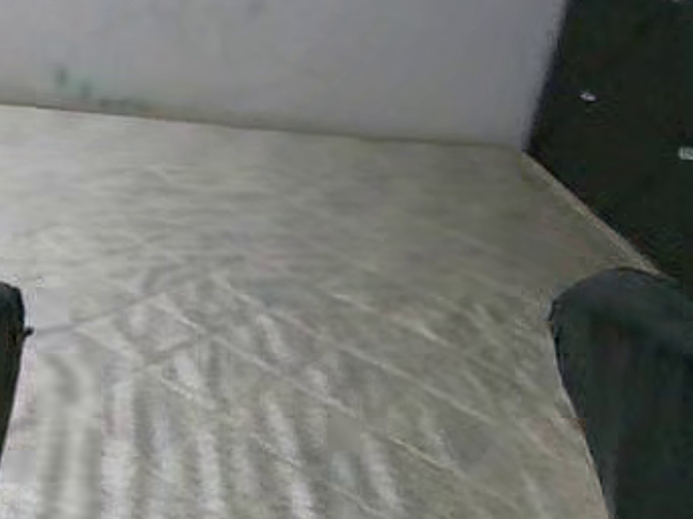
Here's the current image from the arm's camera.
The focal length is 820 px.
Q1. Compare the depth of the spot at pixel (457, 497) and the spot at pixel (576, 350). Which is farther?
A1. The farther one is the spot at pixel (457, 497).

Q2. I need the actual distance from the spot at pixel (522, 213) to the spot at pixel (621, 215), not the on-screen one.
A2. Straight line: 13.3 cm.

Q3. Depth estimate for the spot at pixel (522, 213), please.
A3. 123.7 cm or so.

Q4. Looking at this photo, what's the depth of the spot at pixel (354, 344)?
A4. It's about 84.7 cm away.

Q5. 300 cm — is the spot at pixel (114, 104) closer than that to the camera? (yes/no)
A5. yes

Q6. How far is the spot at pixel (621, 215) from where the picture was taken?
A6. That's 122.2 cm.

